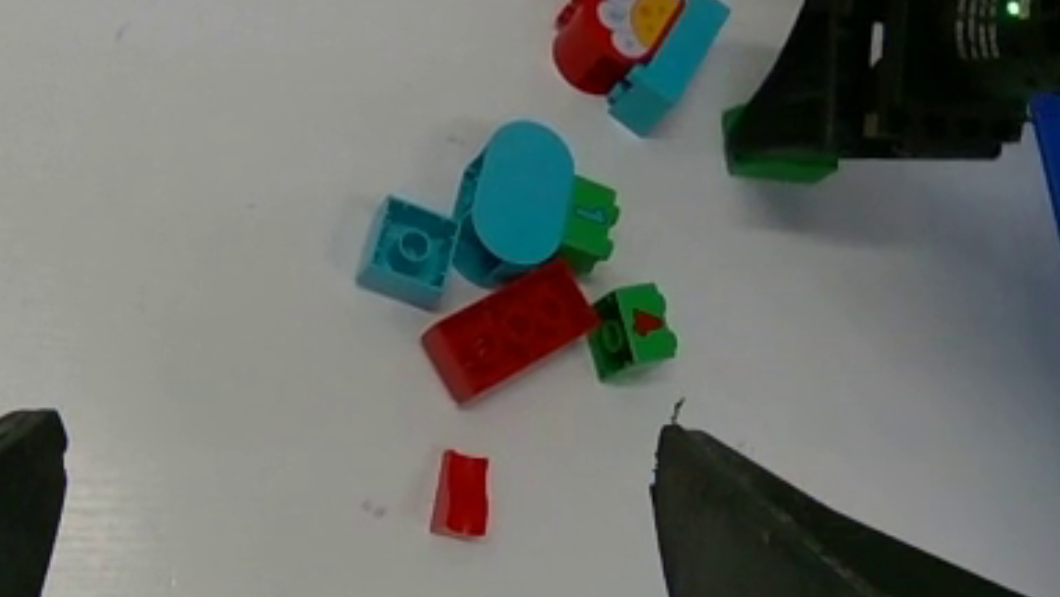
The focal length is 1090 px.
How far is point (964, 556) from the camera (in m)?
0.480
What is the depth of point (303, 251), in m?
0.428
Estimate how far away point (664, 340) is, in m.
0.429
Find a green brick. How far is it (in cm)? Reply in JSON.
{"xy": [634, 340], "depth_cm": 42.4}
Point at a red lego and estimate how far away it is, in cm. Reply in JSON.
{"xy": [542, 312], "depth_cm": 42.9}
